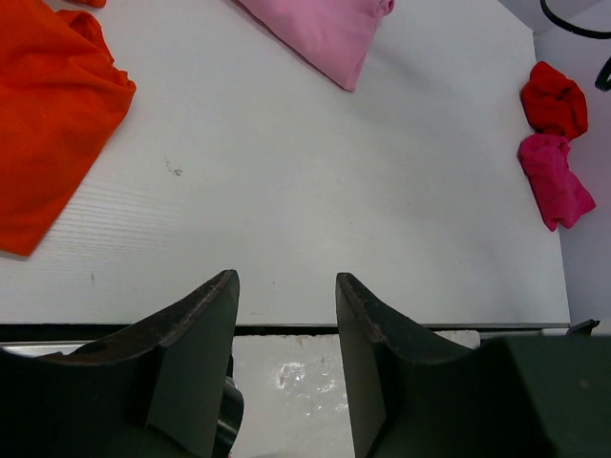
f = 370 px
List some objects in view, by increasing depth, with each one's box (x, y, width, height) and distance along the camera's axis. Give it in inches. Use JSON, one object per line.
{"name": "orange cloth", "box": [0, 0, 136, 256], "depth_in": 10.5}
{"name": "magenta cloth", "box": [239, 0, 155, 92], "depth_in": 17.8}
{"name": "magenta cloth", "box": [518, 134, 78, 97], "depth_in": 28.6}
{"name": "red cloth", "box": [521, 62, 67, 78], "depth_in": 30.2}

